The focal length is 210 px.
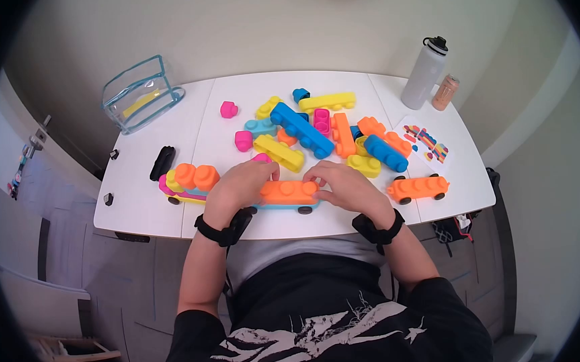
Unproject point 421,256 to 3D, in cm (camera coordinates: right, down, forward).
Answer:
(25.2, 14.8, 31.8)

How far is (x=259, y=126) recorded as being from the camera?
21.08 inches

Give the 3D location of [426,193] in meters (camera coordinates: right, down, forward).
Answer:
(0.354, 0.033, 0.450)

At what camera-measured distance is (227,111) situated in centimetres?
56.1

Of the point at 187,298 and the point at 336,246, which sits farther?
the point at 336,246

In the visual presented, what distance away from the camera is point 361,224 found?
0.38m

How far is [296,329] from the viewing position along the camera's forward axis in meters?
0.25

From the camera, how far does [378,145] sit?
1.436 feet

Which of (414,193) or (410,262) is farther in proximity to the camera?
(414,193)

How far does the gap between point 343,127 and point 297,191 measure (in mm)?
229

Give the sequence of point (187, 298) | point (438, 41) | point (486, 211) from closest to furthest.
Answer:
point (187, 298), point (438, 41), point (486, 211)

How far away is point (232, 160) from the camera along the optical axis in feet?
1.75

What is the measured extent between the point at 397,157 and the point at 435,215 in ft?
0.63

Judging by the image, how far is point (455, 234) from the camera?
968mm

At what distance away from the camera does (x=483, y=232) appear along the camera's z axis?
3.383ft

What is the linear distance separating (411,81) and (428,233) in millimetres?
1041

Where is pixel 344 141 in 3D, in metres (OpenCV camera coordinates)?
(0.136, -0.099, 0.498)

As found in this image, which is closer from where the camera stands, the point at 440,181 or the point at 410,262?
the point at 410,262

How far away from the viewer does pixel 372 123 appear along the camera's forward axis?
0.49 meters

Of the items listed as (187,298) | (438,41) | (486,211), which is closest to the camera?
(187,298)

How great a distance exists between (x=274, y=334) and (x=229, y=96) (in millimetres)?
683

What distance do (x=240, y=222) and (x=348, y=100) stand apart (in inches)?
18.96

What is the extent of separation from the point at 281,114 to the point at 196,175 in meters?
0.24
